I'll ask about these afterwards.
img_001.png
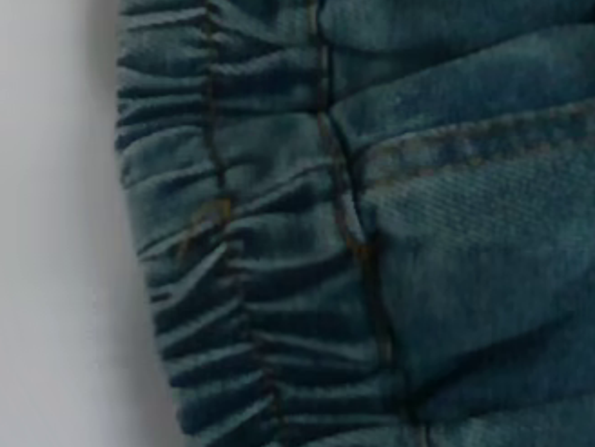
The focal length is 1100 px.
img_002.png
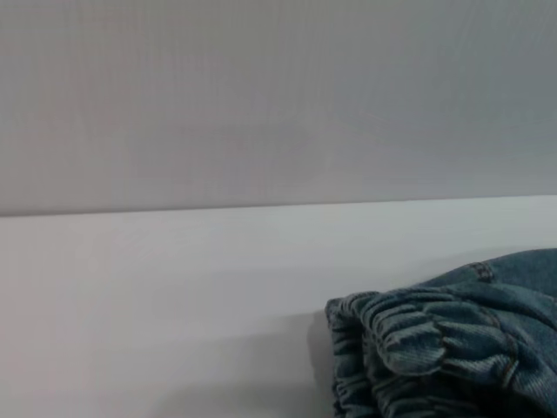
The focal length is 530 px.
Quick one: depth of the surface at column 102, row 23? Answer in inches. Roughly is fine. 9
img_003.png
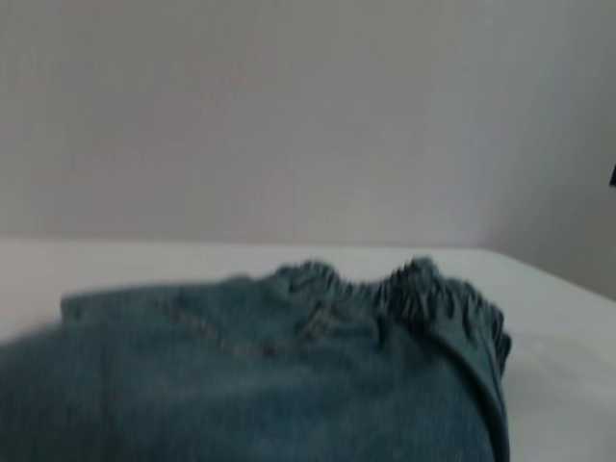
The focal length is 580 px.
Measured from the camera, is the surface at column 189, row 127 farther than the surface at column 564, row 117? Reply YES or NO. NO
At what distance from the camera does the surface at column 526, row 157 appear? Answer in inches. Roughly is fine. 29
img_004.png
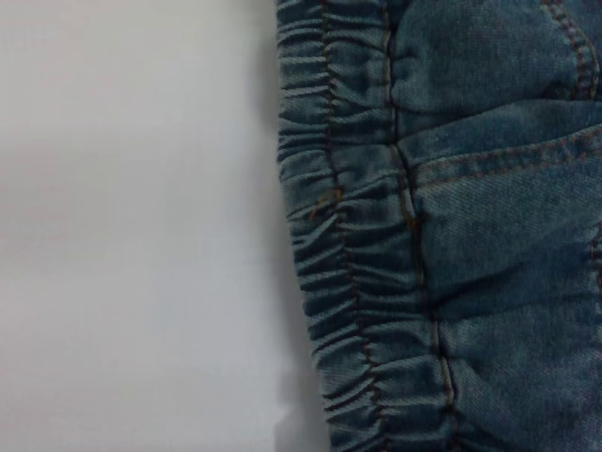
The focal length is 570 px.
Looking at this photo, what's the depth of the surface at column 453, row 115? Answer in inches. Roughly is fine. 9
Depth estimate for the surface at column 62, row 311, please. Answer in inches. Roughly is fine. 9
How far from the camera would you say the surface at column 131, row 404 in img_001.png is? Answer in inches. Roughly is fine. 9
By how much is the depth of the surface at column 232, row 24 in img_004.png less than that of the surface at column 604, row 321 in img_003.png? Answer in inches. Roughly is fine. 13
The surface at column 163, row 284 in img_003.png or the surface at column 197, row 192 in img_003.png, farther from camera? surface at column 197, row 192 in img_003.png
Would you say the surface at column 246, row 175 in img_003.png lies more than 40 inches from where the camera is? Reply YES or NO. NO
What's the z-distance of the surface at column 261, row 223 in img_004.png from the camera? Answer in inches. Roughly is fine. 9
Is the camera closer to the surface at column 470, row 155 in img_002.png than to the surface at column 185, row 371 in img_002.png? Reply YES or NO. NO
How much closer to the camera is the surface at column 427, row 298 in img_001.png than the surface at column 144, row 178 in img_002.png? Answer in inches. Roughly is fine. 3
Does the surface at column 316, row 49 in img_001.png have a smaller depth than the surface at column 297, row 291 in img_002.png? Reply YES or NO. YES
